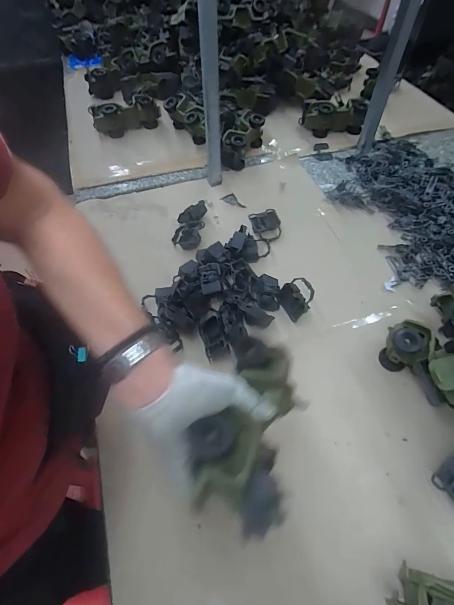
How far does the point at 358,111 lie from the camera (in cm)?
99.1

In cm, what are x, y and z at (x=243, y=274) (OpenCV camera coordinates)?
(3.3, -5.8, 68.6)

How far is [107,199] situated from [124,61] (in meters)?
0.551

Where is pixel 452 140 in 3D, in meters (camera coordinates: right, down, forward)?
(0.690, -0.495, 1.023)

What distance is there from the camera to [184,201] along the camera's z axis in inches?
33.92

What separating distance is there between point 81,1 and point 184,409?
180.0cm

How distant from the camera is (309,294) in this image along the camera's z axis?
0.641m

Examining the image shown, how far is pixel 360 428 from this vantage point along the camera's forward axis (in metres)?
0.536

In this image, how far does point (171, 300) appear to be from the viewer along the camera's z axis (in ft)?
2.075

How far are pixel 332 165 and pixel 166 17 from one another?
0.722 m

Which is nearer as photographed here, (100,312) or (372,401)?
(100,312)

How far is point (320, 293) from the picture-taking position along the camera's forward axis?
0.676 meters

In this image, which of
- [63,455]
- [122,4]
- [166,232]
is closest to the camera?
[63,455]

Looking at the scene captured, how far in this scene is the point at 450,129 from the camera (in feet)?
3.385

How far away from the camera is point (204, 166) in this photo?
36.42 inches

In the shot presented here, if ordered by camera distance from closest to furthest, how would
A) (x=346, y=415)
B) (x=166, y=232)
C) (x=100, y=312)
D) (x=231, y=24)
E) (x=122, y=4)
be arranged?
1. (x=100, y=312)
2. (x=346, y=415)
3. (x=166, y=232)
4. (x=231, y=24)
5. (x=122, y=4)

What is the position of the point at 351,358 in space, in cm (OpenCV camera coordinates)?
(22.3, 10.0, 60.3)

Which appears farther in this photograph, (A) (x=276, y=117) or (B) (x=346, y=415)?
(A) (x=276, y=117)

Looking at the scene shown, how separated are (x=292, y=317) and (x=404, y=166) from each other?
57.5cm

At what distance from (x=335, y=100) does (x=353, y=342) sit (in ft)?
2.738

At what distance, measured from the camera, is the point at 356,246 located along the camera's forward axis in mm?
768

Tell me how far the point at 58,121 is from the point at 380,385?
162.3 centimetres
